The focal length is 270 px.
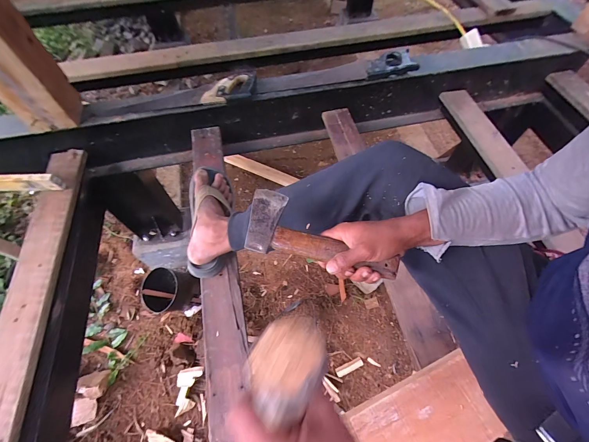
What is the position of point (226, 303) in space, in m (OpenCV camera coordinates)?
(-0.155, 0.189, 0.626)

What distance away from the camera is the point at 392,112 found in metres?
1.01

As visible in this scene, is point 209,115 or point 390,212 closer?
point 390,212

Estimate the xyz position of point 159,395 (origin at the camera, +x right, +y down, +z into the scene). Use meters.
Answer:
(-0.628, 0.813, 1.276)

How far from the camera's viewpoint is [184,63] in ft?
3.19

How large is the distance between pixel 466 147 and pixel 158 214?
161.7cm

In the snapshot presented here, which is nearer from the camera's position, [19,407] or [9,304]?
[19,407]

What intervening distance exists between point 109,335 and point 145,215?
2.183ft

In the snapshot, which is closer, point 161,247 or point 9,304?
point 9,304

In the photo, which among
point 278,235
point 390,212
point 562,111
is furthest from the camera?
point 562,111

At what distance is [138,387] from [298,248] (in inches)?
54.72

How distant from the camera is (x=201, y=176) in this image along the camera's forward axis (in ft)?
2.24

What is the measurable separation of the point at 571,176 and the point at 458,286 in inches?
7.47

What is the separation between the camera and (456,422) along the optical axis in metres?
0.45

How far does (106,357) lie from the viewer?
1.37 m

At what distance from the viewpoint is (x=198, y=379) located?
1.25 metres

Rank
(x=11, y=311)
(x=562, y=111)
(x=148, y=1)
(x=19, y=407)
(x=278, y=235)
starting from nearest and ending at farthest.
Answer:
1. (x=278, y=235)
2. (x=19, y=407)
3. (x=11, y=311)
4. (x=562, y=111)
5. (x=148, y=1)

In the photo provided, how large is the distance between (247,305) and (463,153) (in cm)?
139.2

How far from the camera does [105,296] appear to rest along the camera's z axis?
4.956 feet

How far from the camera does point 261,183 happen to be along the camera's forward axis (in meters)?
1.81

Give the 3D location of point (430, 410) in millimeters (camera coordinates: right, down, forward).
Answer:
(225, 315, 456)

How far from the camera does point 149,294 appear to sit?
4.297 feet

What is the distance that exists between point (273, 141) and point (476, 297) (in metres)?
0.79
